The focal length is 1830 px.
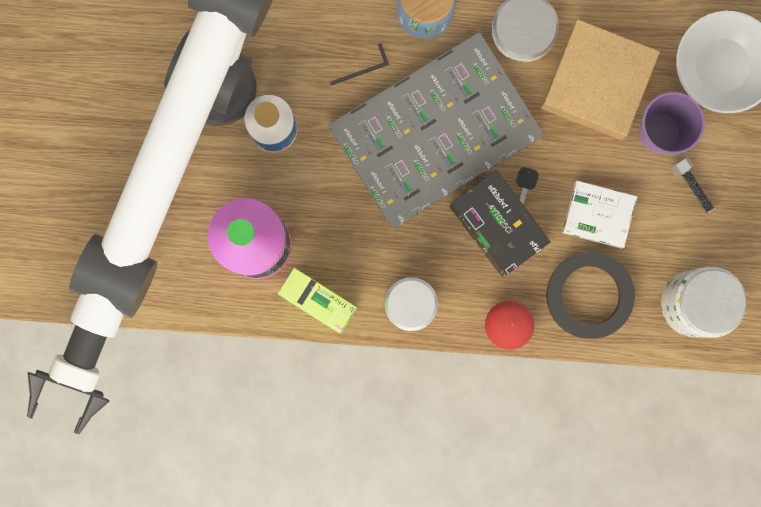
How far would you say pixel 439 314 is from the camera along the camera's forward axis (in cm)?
236.9

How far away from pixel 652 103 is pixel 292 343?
1.171m

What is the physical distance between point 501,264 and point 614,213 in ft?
0.566

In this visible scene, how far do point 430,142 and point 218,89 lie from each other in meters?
0.314

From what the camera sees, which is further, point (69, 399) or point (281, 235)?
point (69, 399)

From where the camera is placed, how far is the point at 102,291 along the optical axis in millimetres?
2223

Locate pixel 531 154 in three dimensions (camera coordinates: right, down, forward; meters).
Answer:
(0.196, -0.128, 2.378)

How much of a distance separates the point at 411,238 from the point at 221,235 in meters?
0.350

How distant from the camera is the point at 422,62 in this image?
2383mm

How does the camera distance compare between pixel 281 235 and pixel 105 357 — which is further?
pixel 105 357

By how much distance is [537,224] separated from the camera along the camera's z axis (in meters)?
2.294

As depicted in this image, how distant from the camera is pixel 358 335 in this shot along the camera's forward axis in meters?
2.368

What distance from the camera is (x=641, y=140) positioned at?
92.90 inches

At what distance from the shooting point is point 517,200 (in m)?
2.295

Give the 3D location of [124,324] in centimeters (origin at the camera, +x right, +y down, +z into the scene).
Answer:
(-33.2, 9.2, 236.7)

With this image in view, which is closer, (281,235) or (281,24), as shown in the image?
(281,235)

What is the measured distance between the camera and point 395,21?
238.5cm
